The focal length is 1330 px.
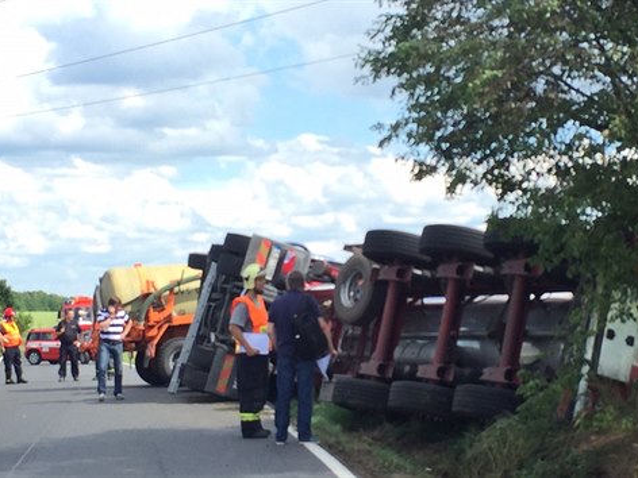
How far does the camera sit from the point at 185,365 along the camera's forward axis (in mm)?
19429

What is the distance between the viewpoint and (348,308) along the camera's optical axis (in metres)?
16.3

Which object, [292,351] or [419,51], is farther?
[292,351]

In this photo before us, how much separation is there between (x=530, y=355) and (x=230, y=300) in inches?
278

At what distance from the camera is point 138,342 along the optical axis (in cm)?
2496

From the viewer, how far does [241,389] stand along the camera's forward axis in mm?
13252

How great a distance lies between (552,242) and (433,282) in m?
5.41

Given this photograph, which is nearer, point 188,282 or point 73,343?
point 188,282

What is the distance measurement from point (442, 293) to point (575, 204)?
6.07 m

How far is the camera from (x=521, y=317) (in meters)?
13.0

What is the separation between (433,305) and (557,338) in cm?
344

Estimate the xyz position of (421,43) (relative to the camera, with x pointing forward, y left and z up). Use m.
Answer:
(9.71, -0.75, 1.43)

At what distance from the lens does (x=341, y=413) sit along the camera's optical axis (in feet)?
54.0

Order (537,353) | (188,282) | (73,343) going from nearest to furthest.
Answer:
(537,353), (188,282), (73,343)

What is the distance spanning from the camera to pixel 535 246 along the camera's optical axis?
12.8 metres

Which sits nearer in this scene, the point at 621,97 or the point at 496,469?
the point at 621,97

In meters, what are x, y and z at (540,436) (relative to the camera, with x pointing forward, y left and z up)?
(11.42, -1.90, -1.70)

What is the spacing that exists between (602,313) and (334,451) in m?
3.09

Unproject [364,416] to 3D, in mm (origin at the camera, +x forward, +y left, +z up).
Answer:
(15823, -539, -2116)

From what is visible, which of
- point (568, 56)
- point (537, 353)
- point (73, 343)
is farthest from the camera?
point (73, 343)

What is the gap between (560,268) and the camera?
12.7m

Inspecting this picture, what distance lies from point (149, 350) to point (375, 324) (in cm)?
979

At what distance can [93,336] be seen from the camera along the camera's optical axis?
92.2ft
